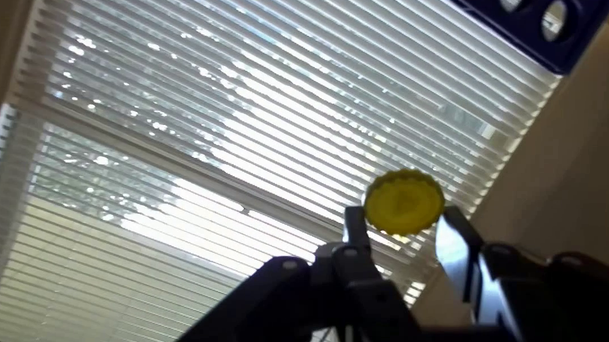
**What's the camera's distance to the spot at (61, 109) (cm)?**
79.2 cm

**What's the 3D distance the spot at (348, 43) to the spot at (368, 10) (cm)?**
6.8 cm

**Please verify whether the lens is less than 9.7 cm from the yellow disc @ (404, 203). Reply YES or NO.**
NO

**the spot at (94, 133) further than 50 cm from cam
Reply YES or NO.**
YES

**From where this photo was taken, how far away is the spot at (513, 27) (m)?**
0.232 m

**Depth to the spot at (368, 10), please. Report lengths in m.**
0.769 m

